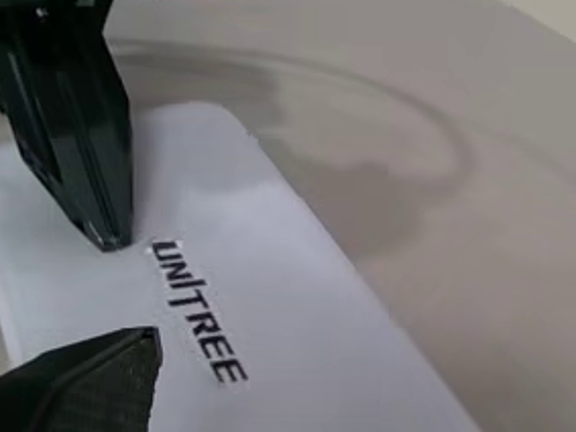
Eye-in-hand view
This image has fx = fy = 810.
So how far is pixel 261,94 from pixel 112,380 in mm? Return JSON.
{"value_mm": 280}
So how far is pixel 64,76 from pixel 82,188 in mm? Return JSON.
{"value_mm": 36}
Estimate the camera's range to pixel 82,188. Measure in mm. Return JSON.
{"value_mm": 238}
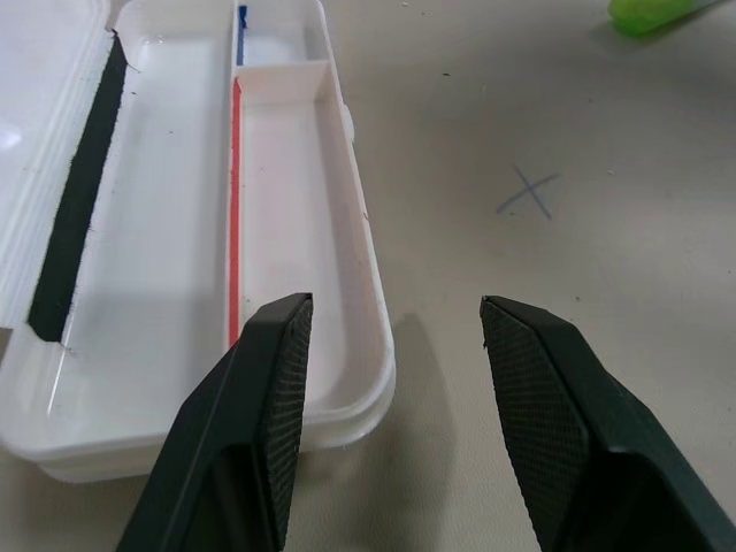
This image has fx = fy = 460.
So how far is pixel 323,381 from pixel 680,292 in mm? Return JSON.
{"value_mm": 103}
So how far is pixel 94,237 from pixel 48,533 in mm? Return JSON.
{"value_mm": 82}
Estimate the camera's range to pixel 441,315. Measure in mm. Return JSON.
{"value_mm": 121}
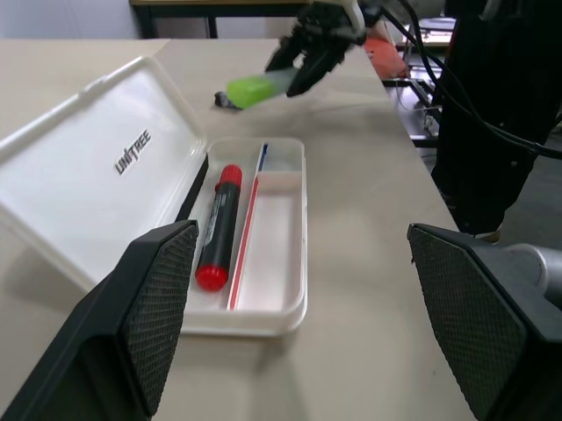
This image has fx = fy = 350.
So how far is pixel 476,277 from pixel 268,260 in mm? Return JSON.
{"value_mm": 160}
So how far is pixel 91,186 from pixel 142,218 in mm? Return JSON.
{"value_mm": 36}
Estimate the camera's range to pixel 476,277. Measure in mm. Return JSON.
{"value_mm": 69}
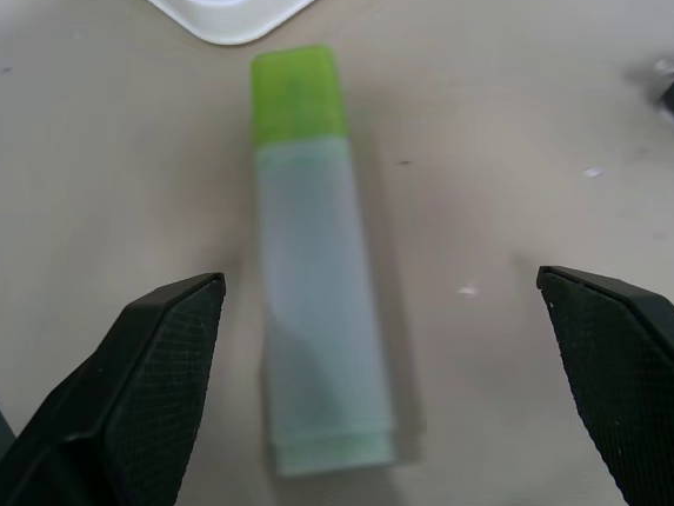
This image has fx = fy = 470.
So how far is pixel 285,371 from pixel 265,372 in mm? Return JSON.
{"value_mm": 16}
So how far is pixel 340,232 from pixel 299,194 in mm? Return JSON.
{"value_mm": 15}
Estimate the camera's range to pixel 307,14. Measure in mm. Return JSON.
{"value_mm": 178}
